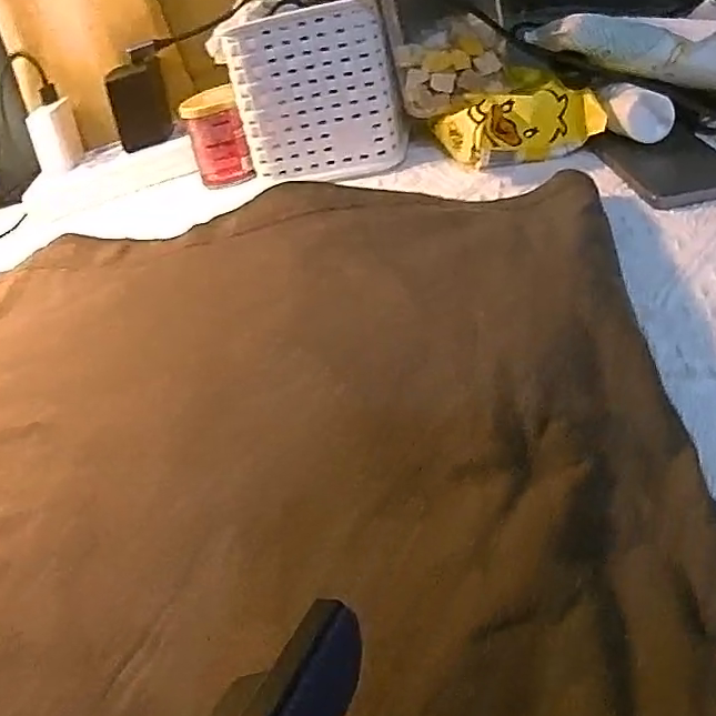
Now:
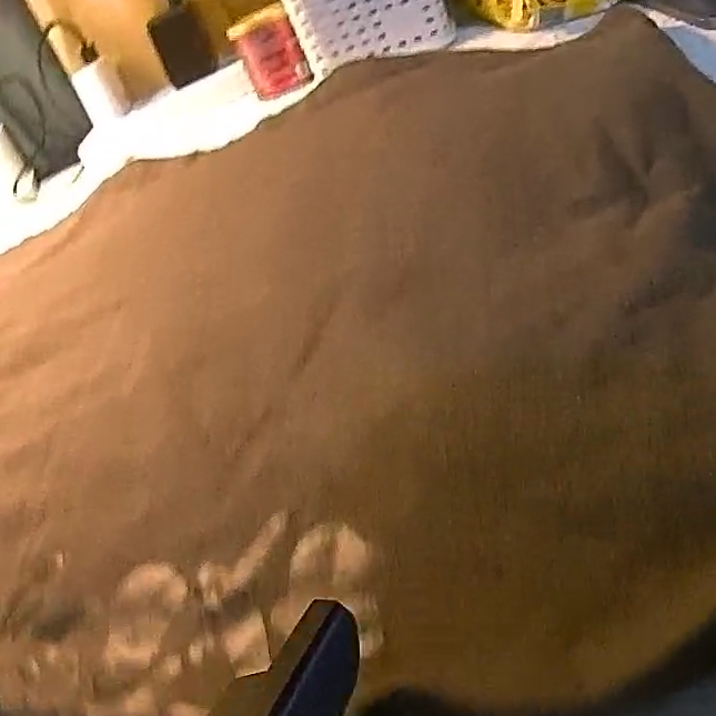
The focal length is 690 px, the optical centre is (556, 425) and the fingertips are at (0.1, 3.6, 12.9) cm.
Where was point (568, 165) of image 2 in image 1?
[464, 411]
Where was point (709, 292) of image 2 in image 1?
[564, 618]
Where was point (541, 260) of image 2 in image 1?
[415, 535]
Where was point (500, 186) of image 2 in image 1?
[397, 410]
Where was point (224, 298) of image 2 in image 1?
[129, 453]
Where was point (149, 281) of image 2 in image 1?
[64, 407]
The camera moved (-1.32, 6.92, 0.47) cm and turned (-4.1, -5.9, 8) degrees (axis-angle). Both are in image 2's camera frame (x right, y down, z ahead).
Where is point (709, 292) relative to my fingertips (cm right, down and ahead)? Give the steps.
Match in image 1: (564, 618)
Lens distortion: small
With the camera's turn undone = (564, 618) rotated by (4.1, 5.9, -8) degrees = (658, 559)
Shift in y = 559 - 292 = 267 px
Pixels from centre = 559 - 425 = 134 px
Depth = (focal length * move down - pixels from centre * move ahead) / shift = (690 * 6.92 - 134 * 0.47) / 267 = (4774.8 - 62.98) / 267 = 4711.82 / 267 = 17.6 cm
Right of the camera = (x - centre x) * depth / focal length = (709 - 556) * 17.6 / 690 = 3.9 cm
Down from the camera = (y - centre y) * depth / focal length = (292 - 425) * 17.6 / 690 = -3.4 cm
From the fingertips = (right, down, depth) - fingertips = (3.9, -3.4, 17.6) - (0.1, 3.6, 12.9) = (3.8, -7.0, 4.7) cm
Between the fingers? no
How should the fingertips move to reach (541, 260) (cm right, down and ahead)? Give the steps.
Match in image 1: (415, 535)
Lens distortion: small
With the camera's turn undone = (415, 535) rotated by (4.1, 5.9, -8) degrees = (501, 497)
Shift in y = 497 - 260 = 237 px
Pixels from centre = 497 - 425 = 72 px
Depth = (focal length * move down - pixels from centre * move ahead) / shift = (690 * 6.92 - 72 * 0.47) / 237 = (4774.8 - 33.84) / 237 = 4740.96 / 237 = 20.0 cm
Right of the camera = (x - centre x) * depth / focal length = (541 - 556) * 20.0 / 690 = -0.4 cm
Down from the camera = (y - centre y) * depth / focal length = (260 - 425) * 20.0 / 690 = -4.8 cm
From the fingertips = (right, down, depth) - fingertips = (-0.4, -4.8, 20.0) - (0.1, 3.6, 12.9) = (-0.5, -8.4, 7.1) cm
Between the fingers? no
